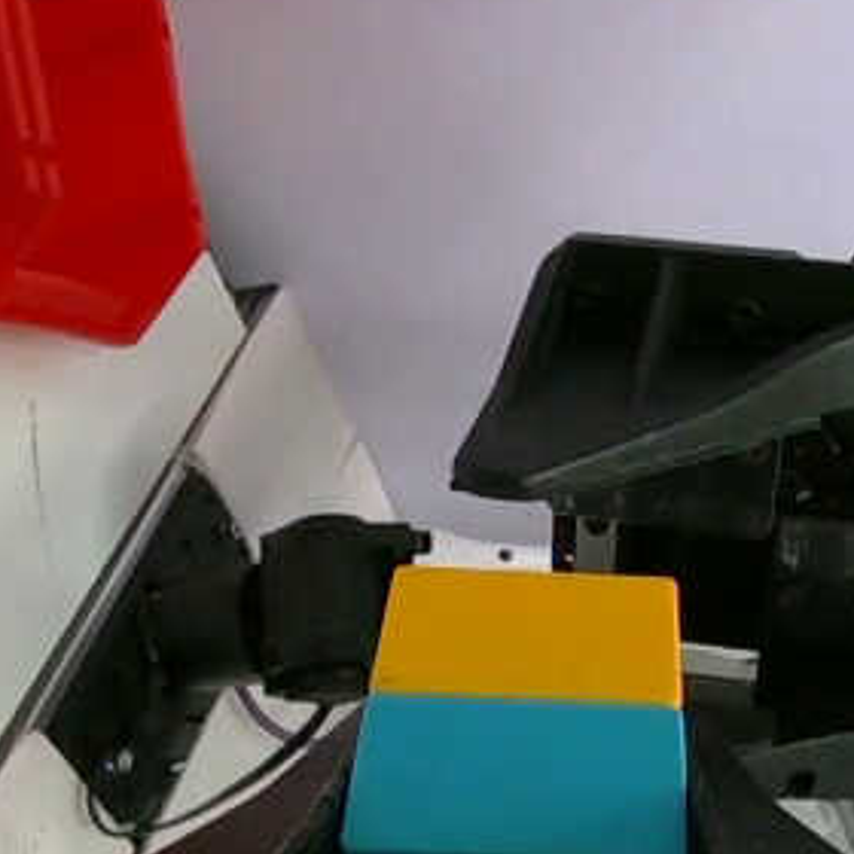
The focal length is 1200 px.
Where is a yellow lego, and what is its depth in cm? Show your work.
Position in the image: (471, 632)
Endpoints: (384, 630), (680, 642)
Span in pixels = √((680 − 384)² + (642 − 630)²) = 296 px
Physical span ≈ 3.0 cm
Depth = focal length × physical span / span in pixels = 1200 × 3.0 / 296 = 12.2 cm
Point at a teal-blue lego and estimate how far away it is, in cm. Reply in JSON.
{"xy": [510, 840], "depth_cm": 10.4}
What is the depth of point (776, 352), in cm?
22.8
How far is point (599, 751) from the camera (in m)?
0.112
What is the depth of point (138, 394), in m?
0.649
